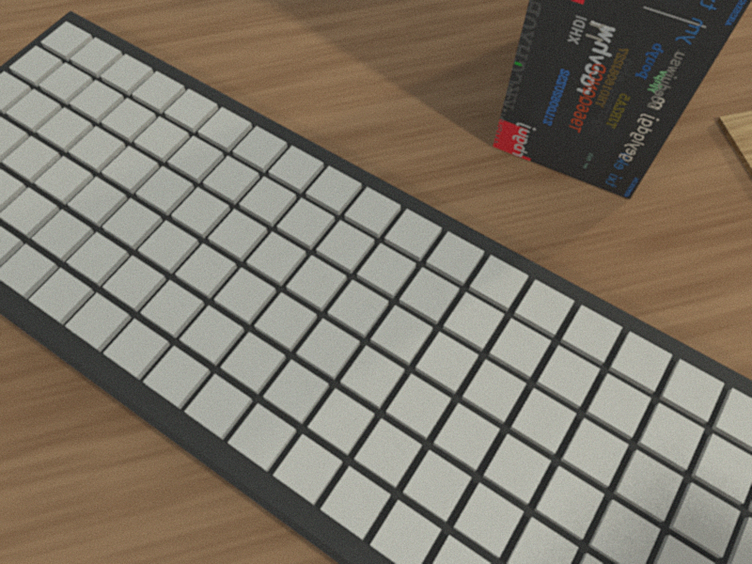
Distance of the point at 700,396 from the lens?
8.8 inches
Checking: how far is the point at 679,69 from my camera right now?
8.6 inches
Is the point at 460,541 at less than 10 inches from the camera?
yes
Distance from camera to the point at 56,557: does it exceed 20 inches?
no
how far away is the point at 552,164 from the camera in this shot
11.3 inches
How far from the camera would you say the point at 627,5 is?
8.3 inches
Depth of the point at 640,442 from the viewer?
8.5 inches
